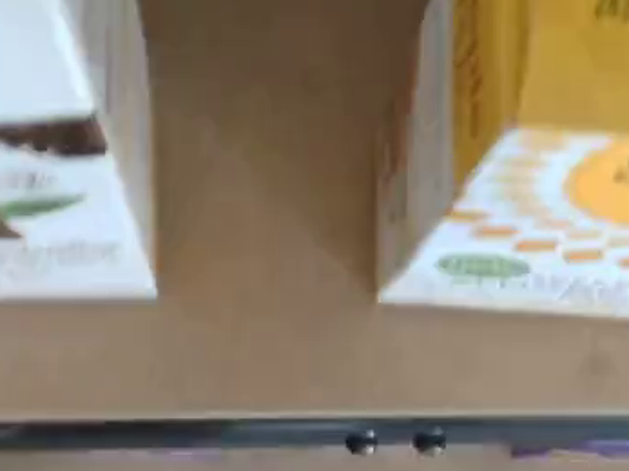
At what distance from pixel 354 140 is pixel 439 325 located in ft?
0.17

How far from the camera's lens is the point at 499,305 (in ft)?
0.87

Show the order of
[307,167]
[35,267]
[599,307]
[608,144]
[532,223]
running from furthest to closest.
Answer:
1. [307,167]
2. [599,307]
3. [35,267]
4. [532,223]
5. [608,144]

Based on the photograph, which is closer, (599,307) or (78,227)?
(78,227)

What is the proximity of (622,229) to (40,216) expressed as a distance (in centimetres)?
10.0

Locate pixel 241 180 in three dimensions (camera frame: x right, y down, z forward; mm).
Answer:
(-18, -14, 280)

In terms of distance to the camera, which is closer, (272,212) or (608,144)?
(608,144)

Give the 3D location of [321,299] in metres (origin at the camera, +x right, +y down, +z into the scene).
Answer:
(0.002, 0.016, 0.274)

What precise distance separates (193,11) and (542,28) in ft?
0.52

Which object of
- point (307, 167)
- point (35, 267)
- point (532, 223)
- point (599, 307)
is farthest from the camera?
point (307, 167)

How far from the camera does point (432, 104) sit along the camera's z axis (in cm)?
20.3

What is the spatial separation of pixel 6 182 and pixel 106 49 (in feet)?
0.09

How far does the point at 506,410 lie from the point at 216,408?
72 mm

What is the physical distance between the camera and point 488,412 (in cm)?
27.1

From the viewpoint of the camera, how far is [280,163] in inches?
11.09

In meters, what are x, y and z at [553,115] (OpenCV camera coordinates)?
(0.032, -0.016, 0.147)

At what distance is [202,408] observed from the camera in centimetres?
26.5

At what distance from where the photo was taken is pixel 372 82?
289 millimetres

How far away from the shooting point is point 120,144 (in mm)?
177

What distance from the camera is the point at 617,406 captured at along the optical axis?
27.3 centimetres

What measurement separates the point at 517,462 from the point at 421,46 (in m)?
0.75

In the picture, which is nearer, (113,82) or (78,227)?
(113,82)

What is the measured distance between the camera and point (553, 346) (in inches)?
10.86
